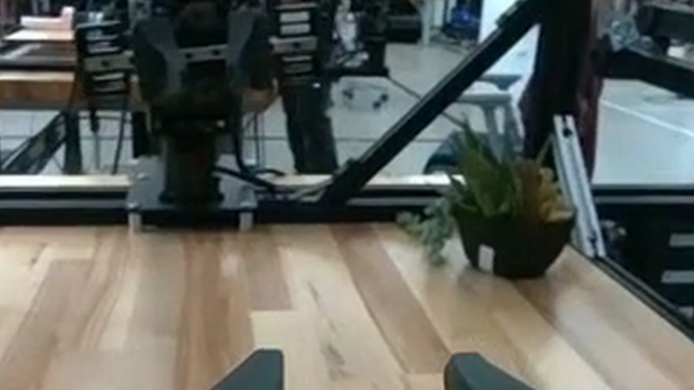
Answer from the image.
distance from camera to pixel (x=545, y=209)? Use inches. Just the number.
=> 25.1
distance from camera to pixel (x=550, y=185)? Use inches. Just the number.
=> 25.3
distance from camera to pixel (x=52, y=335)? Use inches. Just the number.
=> 20.0
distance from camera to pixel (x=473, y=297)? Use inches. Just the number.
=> 23.9
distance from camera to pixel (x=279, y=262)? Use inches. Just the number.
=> 26.0
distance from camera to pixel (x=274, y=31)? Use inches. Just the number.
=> 23.9
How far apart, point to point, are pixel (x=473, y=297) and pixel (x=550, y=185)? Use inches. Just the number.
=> 4.6
